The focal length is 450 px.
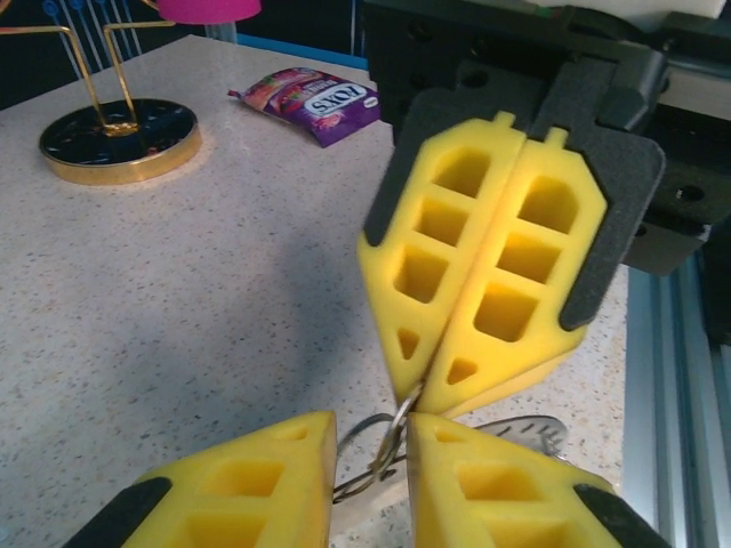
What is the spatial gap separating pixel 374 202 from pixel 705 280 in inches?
14.92

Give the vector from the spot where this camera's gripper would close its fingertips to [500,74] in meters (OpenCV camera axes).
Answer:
(0.029, -0.079, 0.006)

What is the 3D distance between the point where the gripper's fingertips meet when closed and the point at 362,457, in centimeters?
17.1

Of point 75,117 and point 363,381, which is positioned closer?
point 363,381

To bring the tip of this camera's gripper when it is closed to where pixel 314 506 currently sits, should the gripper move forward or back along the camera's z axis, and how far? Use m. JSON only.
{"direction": "back", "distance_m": 0.027}

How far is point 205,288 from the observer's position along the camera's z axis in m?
0.336

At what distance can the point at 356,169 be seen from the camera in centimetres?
46.4

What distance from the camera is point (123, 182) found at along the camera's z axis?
42.7cm

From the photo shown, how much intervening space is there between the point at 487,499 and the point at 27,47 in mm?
705

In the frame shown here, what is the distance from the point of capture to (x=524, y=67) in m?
0.099

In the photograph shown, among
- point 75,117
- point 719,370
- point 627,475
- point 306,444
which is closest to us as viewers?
point 306,444

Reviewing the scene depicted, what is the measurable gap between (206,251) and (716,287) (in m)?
0.411

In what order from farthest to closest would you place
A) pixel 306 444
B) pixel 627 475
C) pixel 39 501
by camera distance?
pixel 627 475
pixel 39 501
pixel 306 444

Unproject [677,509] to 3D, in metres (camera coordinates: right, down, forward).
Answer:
(0.168, 0.127, 0.236)

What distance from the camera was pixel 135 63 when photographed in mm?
652

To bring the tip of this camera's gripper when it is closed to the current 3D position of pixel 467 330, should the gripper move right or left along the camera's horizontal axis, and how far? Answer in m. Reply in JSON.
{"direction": "right", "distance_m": 0.020}

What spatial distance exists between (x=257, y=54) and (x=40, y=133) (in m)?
0.338

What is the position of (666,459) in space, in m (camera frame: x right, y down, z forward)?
(0.178, 0.110, 0.260)

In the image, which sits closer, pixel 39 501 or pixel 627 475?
pixel 39 501

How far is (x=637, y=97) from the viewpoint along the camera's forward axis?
0.283 feet

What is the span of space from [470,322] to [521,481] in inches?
1.26

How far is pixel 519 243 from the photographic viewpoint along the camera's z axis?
0.297 feet

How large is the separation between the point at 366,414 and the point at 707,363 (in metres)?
0.242

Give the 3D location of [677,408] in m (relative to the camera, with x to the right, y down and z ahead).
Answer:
(0.201, 0.087, 0.283)

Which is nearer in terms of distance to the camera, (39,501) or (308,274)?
(39,501)

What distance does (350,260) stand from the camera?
36.5 centimetres

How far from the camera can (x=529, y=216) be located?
0.317 ft
